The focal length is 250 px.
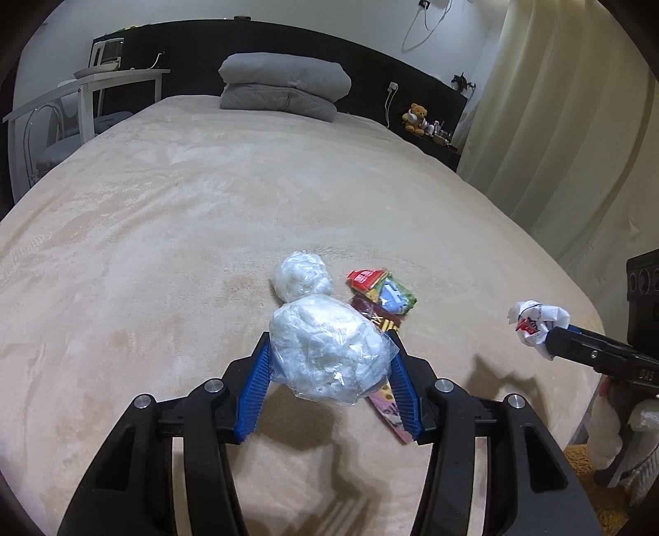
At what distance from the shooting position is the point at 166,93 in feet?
3.52

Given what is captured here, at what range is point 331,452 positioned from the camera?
13.9 centimetres

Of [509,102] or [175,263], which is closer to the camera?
[175,263]

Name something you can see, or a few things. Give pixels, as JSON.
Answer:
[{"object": "clear plastic wad", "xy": [330, 351]}]

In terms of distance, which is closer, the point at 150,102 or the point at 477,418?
the point at 477,418

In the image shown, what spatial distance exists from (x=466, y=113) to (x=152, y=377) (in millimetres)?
2591

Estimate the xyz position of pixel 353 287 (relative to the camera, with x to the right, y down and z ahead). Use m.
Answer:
(0.023, 0.013, 0.263)

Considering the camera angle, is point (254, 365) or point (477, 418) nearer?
point (477, 418)

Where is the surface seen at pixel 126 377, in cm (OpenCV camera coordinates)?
(-14.3, 7.2, 12.4)

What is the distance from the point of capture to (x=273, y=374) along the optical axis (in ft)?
0.33

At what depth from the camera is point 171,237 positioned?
0.776 ft

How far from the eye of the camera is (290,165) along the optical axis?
1.534 feet

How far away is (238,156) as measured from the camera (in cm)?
45.3

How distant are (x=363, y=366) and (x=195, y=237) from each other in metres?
0.23

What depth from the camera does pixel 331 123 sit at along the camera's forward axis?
1.11 m

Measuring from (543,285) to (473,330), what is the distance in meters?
0.36

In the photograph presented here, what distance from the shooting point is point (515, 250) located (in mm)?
520

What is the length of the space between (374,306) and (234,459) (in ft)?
0.56
